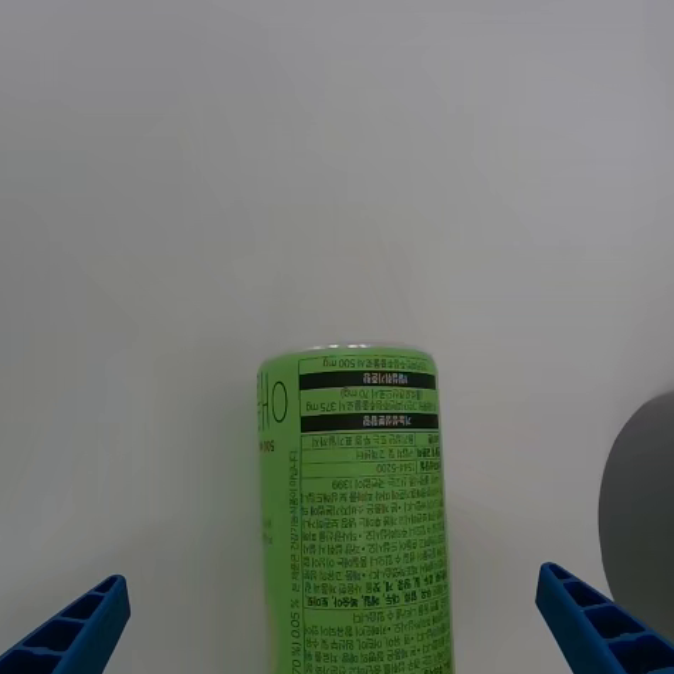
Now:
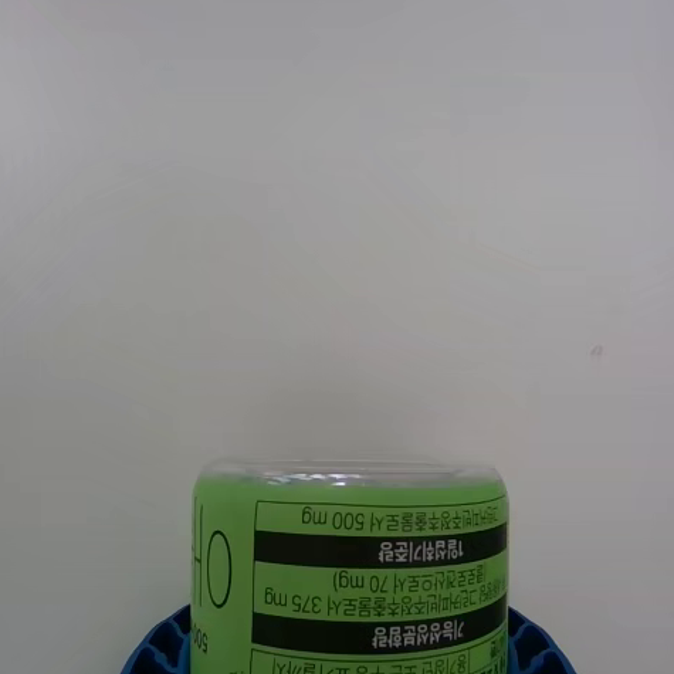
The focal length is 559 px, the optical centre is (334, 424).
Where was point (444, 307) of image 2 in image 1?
[462, 183]
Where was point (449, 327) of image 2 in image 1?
[463, 199]
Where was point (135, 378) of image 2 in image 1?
[227, 181]
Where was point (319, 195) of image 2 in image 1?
[381, 67]
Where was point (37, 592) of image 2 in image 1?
[146, 323]
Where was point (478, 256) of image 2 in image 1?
[494, 149]
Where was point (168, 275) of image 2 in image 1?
[258, 106]
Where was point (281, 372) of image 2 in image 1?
[335, 203]
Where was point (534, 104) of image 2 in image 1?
[560, 30]
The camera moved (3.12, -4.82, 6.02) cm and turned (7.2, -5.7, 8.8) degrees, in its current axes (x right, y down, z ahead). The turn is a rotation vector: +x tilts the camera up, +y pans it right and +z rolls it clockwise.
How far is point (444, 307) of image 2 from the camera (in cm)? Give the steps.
In image 1: (462, 183)
Lens distortion: small
Without the rotation = (462, 183) rotated by (-7.2, 5.7, -8.8) degrees = (482, 237)
Disparity in y = 237 - 307 = -70 px
Pixels from centre = 237 - 424 = -187 px
Depth = (focal length * move down - pixels from centre * move ahead) / disparity = (559 * (-4.82) - (-187) * 6.02) / (-70) = (-2694.38 - (-1125.74)) / (-70) = -1568.64 / (-70) = 22.4 cm
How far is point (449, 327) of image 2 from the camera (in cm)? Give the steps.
In image 1: (463, 199)
Lens distortion: small
Without the rotation = (463, 199) rotated by (-7.2, 5.7, -8.8) degrees = (485, 252)
Disparity in y = 252 - 327 = -75 px
Pixels from centre = 252 - 424 = -172 px
Depth = (focal length * move down - pixels from centre * move ahead) / disparity = (559 * (-4.82) - (-172) * 6.02) / (-75) = (-2694.38 - (-1035.44)) / (-75) = -1658.94 / (-75) = 22.1 cm
